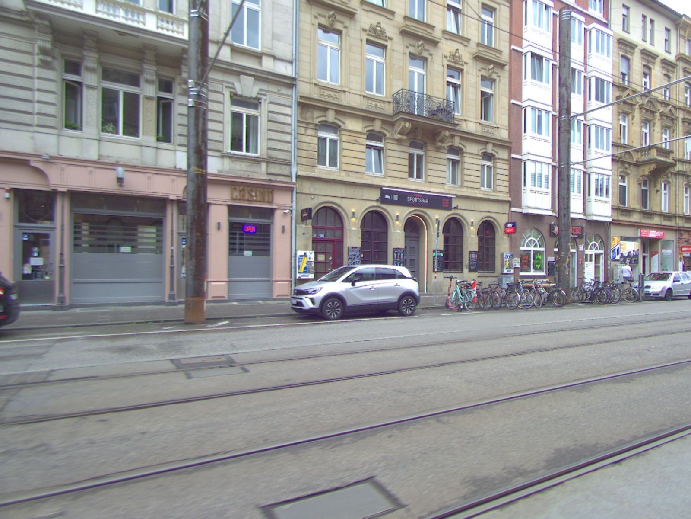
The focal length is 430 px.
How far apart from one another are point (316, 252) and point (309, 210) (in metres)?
1.67

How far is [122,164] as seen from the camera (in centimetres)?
1395

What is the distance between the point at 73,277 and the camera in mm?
13810

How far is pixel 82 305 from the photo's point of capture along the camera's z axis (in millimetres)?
12635

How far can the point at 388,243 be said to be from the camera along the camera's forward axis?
18635 millimetres

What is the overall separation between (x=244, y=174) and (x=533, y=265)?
52.7 ft

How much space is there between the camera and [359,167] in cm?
1792

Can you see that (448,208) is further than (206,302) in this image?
Yes

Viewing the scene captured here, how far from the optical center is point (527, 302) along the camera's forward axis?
15063 mm

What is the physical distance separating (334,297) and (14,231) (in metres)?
9.56

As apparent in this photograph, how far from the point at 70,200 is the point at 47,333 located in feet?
22.5

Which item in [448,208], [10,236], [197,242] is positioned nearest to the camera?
[197,242]

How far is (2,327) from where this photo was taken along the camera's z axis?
927 centimetres

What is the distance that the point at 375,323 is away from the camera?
9.47 metres

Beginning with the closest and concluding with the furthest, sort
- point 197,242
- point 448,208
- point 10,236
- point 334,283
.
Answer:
point 197,242
point 334,283
point 10,236
point 448,208

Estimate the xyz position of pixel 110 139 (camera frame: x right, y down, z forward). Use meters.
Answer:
(-7.37, -3.63, 14.03)

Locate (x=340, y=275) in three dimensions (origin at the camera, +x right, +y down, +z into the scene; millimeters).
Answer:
(-120, 441, 12414)

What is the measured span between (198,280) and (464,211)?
44.8 feet

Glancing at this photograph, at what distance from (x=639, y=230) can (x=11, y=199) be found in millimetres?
33847

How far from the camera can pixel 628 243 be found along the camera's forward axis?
26.9 m

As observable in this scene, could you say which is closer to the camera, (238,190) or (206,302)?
(206,302)

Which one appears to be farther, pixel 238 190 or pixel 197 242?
pixel 238 190

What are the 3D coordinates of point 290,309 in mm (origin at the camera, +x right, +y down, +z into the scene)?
(-1592, 1395, 12609)
